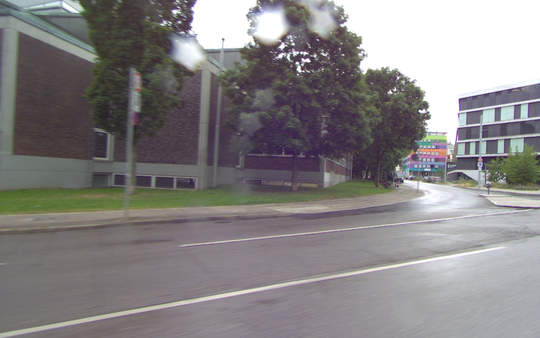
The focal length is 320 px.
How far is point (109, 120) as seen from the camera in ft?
51.3

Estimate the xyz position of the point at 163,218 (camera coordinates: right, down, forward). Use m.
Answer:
(-3.27, 1.48, 10.23)

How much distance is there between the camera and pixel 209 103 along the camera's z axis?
22423 millimetres

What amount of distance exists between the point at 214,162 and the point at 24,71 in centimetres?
1118

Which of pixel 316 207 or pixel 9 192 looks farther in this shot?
pixel 9 192

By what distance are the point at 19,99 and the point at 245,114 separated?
11.8 m

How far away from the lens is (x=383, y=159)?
3988cm

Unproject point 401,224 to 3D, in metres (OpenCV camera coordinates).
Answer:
(4.07, 1.65, 9.77)

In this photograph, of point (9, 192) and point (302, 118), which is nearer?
point (9, 192)

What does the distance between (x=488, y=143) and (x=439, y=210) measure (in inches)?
2898

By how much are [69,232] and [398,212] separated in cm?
1116

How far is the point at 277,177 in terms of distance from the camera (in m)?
27.6

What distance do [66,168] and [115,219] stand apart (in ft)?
44.5

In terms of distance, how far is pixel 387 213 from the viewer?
12584mm

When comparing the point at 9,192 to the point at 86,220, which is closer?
the point at 86,220

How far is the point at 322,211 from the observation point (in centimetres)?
1321

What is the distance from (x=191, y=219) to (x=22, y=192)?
34.9ft

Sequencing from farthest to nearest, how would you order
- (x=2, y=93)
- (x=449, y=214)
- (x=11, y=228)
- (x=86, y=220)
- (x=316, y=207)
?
(x=2, y=93), (x=316, y=207), (x=449, y=214), (x=86, y=220), (x=11, y=228)

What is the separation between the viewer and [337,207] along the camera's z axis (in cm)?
1477

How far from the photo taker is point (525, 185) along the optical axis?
39276 millimetres

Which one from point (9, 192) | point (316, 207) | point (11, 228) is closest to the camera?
point (11, 228)

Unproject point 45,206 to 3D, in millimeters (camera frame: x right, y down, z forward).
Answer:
(-7593, 1225, 11486)

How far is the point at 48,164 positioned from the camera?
19.4 metres
